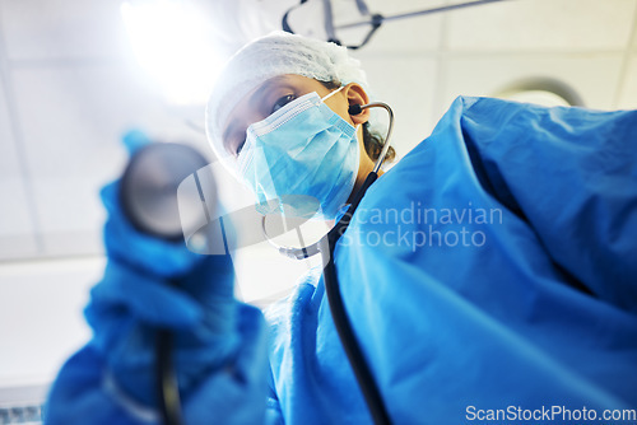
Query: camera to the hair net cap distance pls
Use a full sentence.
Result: From the viewpoint of this photo, the hair net cap is 501 millimeters away.
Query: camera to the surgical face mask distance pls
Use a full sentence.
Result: From the viewpoint of this photo, the surgical face mask is 454 millimeters away.
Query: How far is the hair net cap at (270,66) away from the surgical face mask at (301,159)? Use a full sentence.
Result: The estimated distance from the surgical face mask at (301,159) to the hair net cap at (270,66) is 143 millimeters.
